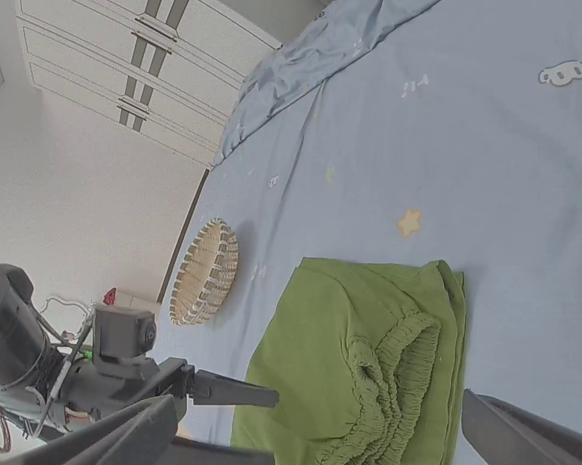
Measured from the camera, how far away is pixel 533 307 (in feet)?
0.64

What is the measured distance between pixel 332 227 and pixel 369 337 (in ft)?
0.75

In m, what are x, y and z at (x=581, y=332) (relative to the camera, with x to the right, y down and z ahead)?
(0.205, 0.069, 0.157)

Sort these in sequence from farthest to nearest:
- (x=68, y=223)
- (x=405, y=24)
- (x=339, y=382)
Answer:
(x=68, y=223) → (x=405, y=24) → (x=339, y=382)

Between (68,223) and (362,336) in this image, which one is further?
(68,223)

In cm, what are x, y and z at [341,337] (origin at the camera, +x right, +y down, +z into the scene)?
(4.8, 10.0, 28.3)

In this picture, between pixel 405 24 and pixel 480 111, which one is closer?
pixel 480 111

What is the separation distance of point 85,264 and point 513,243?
3.85 m

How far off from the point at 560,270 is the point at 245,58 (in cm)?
162.5

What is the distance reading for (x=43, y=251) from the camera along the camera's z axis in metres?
2.90

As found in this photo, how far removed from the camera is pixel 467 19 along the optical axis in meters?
0.39

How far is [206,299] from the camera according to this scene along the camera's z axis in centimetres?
62.1

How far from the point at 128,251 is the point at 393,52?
3555 mm

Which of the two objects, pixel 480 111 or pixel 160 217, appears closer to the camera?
pixel 480 111

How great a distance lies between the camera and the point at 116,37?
1435 millimetres

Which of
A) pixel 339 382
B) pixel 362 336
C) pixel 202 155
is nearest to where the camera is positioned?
pixel 362 336

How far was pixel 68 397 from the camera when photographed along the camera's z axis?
6.23 inches

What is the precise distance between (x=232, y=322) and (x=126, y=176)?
335.9 centimetres

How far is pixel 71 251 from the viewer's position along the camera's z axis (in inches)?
120.25

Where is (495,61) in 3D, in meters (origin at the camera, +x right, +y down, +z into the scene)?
(0.253, -0.219, 0.313)

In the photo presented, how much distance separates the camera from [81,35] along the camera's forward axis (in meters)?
1.44

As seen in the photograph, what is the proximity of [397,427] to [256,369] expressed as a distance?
0.20 m

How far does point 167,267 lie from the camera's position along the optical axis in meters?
3.52
